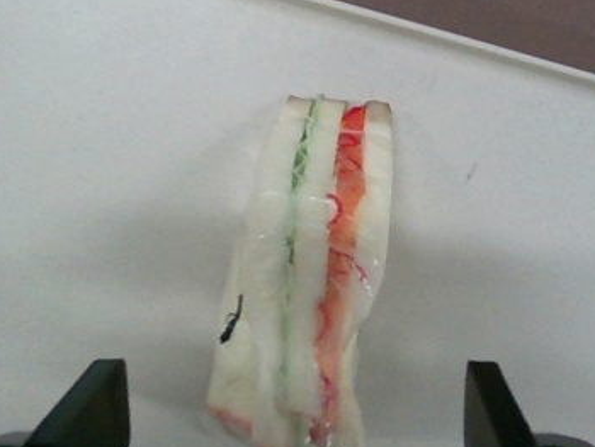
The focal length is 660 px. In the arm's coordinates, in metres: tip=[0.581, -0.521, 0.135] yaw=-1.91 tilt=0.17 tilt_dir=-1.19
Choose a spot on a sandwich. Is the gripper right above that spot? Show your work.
Sandwich: pixel (310, 277)
Going straight down, the gripper lands at: (292, 321)
Error right in the picture ≈ 0.006 m
Error up in the picture ≈ 0.014 m
Picture right, in the arm's axes = (cos(yaw), sin(yaw)) = (cos(-1.91), sin(-1.91)) = (-0.333, -0.943)
Picture up, in the arm's axes = (-sin(yaw), cos(yaw)) = (0.943, -0.333)
Move = error right × picture right + error up × picture up = 0.006 × (-0.333, -0.943) + 0.014 × (0.943, -0.333) = (0.011, -0.010) m
Goal = tip + move = (0.581, -0.521) + (0.011, -0.010) = (0.592, -0.531) m
Length of the move = √(0.011² + (-0.010)²) = 0.015 m
Lined up (within 0.02 m)? 0.015 < 0.02, so yes
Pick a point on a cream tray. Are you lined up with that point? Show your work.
Cream tray: pixel (22, 140)
Going straight down, the gripper lands at: (292, 321)
Error right in the picture ≈ -0.107 m
Error up in the picture ≈ 0.058 m
Picture right, in the arm's axes = (cos(yaw), sin(yaw)) = (cos(-1.91), sin(-1.91)) = (-0.333, -0.943)
Picture up, in the arm's axes = (-sin(yaw), cos(yaw)) = (0.943, -0.333)
Move = error right × picture right + error up × picture up = -0.107 × (-0.333, -0.943) + 0.058 × (0.943, -0.333) = (0.090, 0.082) m
Goal = tip + move = (0.581, -0.521) + (0.090, 0.082) = (0.671, -0.439) m
Length of the move = √(0.090² + 0.082²) = 0.122 m
Lined up (within 0.02 m)? 0.122 ≥ 0.02, so no
